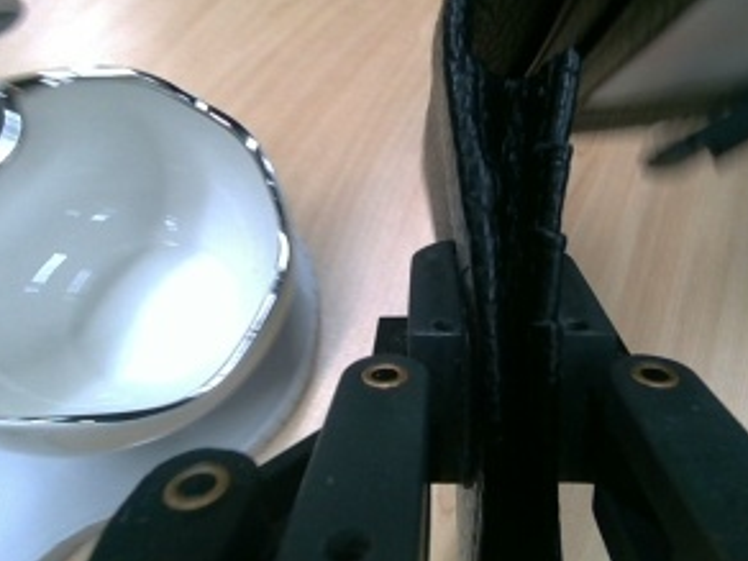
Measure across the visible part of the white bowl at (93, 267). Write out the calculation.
Actual size ≈ 13.0 cm
Edges: (96, 70), (96, 449)
Size in pixels = 449 − 70 = 379 px
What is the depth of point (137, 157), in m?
0.232
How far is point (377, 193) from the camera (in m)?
0.310
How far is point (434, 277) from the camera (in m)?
0.100
